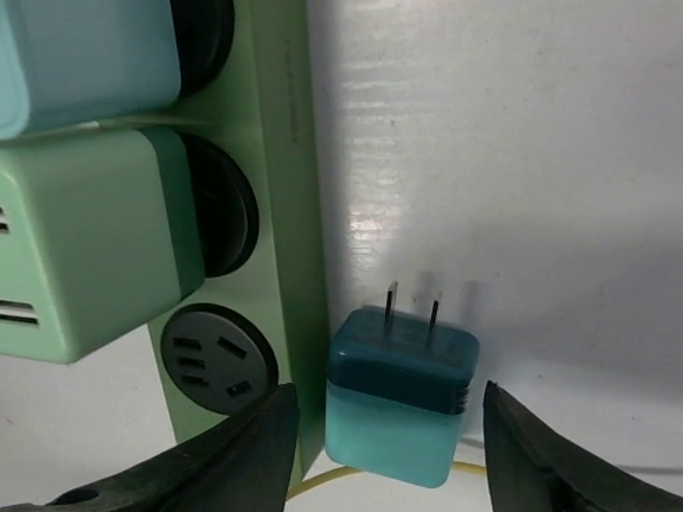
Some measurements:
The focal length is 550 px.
Q: If pixels are streamed from the bottom row upward, does the light green USB adapter arrive before the green socket strip? Return JSON.
A: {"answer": "yes"}
Q: Hand placement for shoving the light green USB adapter away from the gripper: right or left side of it, from the camera's view? Return JSON.
A: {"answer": "right"}
Q: Would a rightward sideways sweep of the gripper, in the camera's view, be the direction that could clip the light green USB adapter? Return JSON.
A: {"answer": "no"}
Q: Which horizontal direction in the camera image points from the teal plug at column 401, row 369 toward the green socket strip: left or right? Return JSON.
A: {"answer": "left"}
Q: In a mirror-image copy of this photo, is the green socket strip to the right or left of the teal plug? Return JSON.
A: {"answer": "right"}
